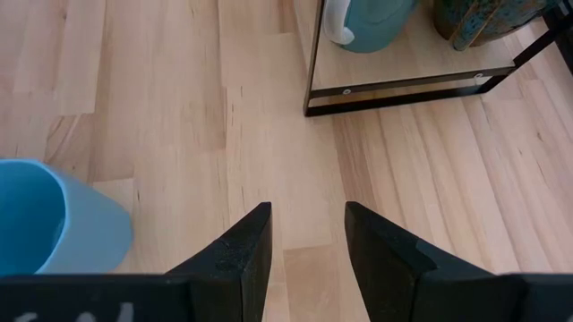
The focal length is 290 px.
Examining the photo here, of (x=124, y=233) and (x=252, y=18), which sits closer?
(x=124, y=233)

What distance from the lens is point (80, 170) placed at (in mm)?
289

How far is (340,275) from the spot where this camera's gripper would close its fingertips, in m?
0.173

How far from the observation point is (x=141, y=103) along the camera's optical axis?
12.32 inches

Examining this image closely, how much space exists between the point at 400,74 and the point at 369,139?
69 millimetres

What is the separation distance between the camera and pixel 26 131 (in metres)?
0.303

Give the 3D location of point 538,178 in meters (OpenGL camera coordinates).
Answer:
(0.251, -0.014, -0.284)

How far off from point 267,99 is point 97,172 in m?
0.187

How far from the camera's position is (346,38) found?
26.1 cm

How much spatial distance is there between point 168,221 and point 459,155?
29.4cm

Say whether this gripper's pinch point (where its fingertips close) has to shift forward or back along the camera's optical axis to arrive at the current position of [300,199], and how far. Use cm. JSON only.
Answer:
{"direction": "forward", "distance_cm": 17.0}

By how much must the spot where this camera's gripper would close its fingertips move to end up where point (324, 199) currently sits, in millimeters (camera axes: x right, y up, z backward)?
(27, -16, -170)

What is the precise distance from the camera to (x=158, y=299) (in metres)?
0.034

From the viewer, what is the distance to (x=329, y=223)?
27.2 centimetres

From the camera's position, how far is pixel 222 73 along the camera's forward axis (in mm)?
324

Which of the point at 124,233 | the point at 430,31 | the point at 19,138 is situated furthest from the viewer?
the point at 19,138

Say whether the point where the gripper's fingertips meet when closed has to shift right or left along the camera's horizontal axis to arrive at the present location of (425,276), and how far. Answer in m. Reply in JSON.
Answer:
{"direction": "right", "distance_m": 0.017}

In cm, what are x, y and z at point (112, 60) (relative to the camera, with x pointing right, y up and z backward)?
(-19.8, 11.9, -33.1)

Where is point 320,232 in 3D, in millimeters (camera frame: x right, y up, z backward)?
(33, -63, -269)

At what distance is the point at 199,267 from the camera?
0.194ft

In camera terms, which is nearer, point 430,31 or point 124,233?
point 124,233

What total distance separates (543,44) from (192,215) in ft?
1.127

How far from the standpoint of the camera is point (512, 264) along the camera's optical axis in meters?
0.259

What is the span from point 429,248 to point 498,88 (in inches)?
13.18

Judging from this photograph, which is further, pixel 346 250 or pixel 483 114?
pixel 483 114

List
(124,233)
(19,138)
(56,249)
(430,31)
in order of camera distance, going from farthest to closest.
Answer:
(19,138) > (430,31) > (124,233) > (56,249)

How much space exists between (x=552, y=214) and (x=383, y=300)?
0.995ft
